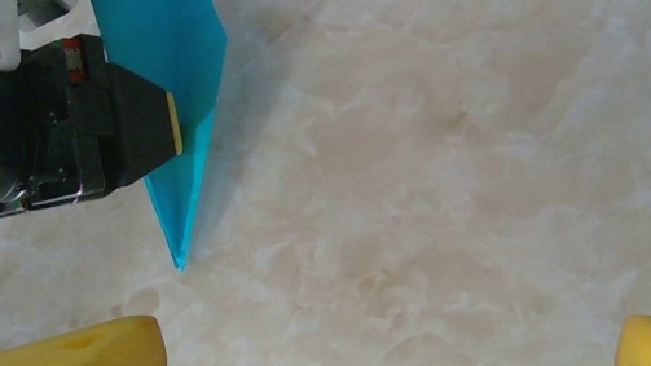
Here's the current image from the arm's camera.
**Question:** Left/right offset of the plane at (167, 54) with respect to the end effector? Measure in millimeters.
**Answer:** Around 127 millimeters left.

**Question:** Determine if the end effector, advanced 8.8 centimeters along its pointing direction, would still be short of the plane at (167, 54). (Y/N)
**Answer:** Y.

